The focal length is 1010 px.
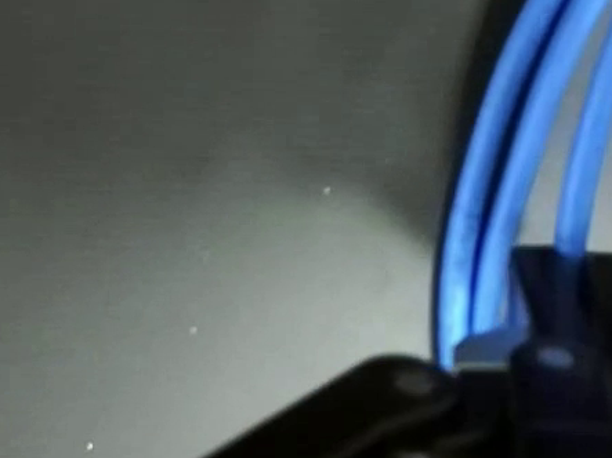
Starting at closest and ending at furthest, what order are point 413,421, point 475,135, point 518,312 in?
1. point 413,421
2. point 518,312
3. point 475,135

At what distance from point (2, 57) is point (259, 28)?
0.136 feet

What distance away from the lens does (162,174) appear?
177 mm

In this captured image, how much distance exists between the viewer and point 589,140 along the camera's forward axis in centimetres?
16.2

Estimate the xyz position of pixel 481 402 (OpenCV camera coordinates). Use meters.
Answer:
(0.022, 0.022, 0.126)

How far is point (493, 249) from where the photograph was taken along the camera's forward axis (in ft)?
0.594

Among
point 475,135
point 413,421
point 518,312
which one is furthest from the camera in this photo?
point 475,135

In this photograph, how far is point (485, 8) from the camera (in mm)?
176

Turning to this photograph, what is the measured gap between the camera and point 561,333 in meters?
0.135

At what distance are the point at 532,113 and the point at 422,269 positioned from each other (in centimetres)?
3.8

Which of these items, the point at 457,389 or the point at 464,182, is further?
the point at 464,182

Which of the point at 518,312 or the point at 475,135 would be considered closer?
the point at 518,312

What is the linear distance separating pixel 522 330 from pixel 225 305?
62mm

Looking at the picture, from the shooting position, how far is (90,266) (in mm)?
181

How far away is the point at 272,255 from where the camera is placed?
0.608ft

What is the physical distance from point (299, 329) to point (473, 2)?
6.8 centimetres

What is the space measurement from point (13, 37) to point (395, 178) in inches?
2.71

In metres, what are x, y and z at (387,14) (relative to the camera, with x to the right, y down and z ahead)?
(0.014, -0.037, 0.174)

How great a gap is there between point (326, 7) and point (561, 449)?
0.096m

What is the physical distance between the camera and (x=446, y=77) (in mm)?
179

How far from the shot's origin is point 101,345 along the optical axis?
0.610 feet

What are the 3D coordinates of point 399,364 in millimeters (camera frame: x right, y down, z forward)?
(11, 16, 121)
